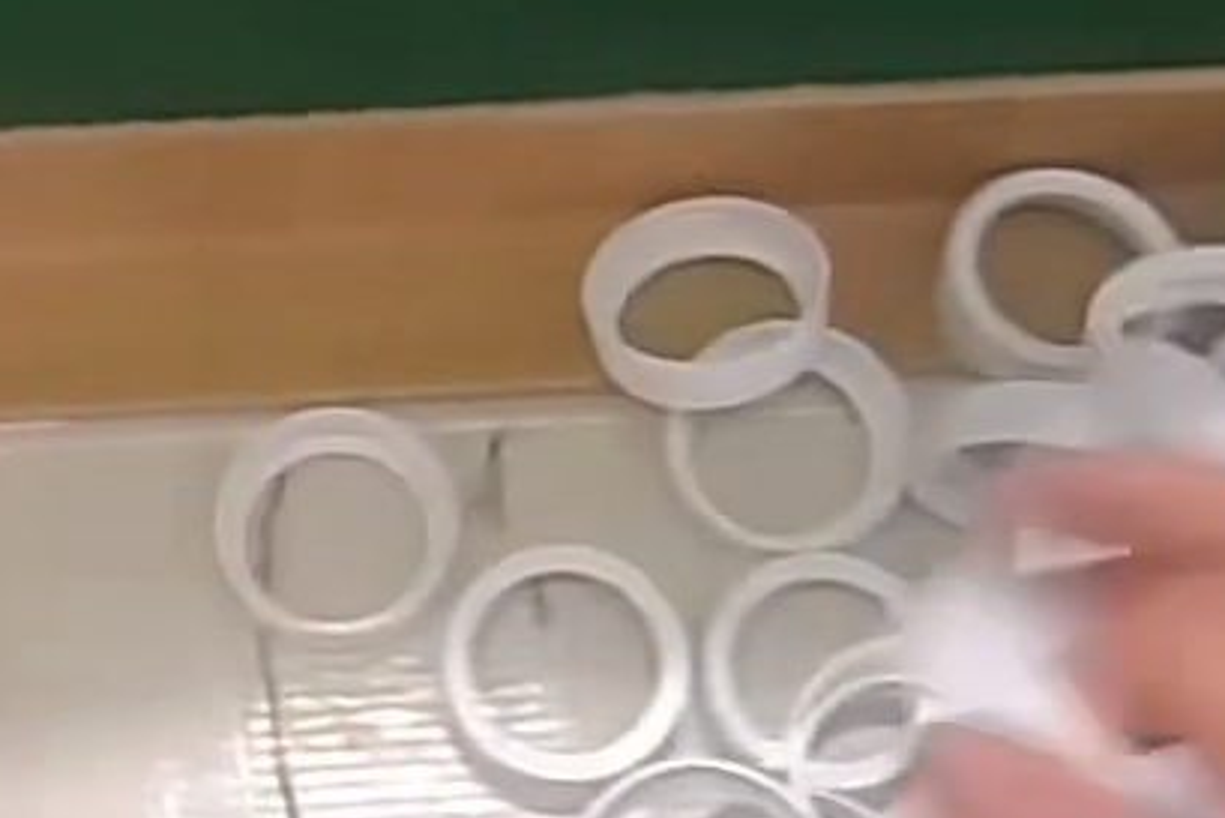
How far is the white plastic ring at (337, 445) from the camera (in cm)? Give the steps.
Edge pixels: (212, 525), (461, 525)
True span ≈ 5.7 cm
Span in pixels = 461 - 212 = 249 px
Focal length ≈ 1850 px
Distance from the camera = focal length × true span / span in pixels = 1850 × 5.7 / 249 = 42.3 cm
